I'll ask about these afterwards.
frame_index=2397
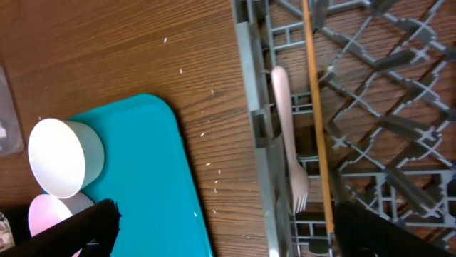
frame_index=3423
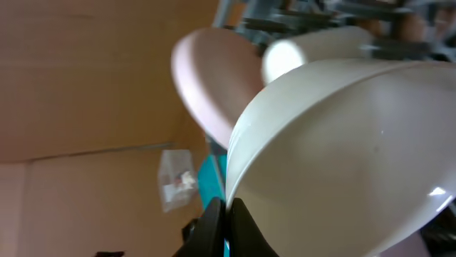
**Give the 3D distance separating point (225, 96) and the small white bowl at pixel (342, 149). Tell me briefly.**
Roughly 10.5 cm in a straight line.

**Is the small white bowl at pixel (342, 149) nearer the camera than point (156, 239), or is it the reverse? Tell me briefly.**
Closer: the small white bowl at pixel (342, 149)

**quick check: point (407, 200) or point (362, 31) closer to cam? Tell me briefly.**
Looks like point (407, 200).

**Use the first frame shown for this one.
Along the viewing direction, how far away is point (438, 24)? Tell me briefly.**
About 21.0 cm.

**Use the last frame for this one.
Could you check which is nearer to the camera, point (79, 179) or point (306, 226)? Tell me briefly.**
Closer: point (306, 226)

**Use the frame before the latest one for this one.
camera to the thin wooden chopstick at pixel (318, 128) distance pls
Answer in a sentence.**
It's 22.7 cm away.

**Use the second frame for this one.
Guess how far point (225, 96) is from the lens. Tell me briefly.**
Around 20.7 cm.

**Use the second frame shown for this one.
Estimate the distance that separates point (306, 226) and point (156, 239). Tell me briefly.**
Roughly 108.3 cm.

